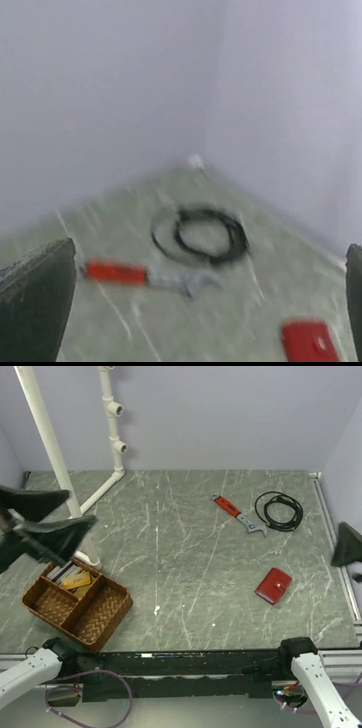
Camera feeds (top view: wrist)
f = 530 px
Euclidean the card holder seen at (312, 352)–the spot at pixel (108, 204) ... 48.8 centimetres.
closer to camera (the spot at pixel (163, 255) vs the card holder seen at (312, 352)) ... The card holder seen at (312, 352).
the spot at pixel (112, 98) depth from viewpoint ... 98.2 centimetres.
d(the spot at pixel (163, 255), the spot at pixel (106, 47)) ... 37.1 centimetres.
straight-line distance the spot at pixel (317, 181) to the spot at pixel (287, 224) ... 10.8 centimetres.
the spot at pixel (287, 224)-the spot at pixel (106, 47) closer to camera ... The spot at pixel (106, 47).
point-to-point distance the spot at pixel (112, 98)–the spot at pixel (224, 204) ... 31.6 centimetres.
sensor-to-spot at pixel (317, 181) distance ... 104.1 centimetres.
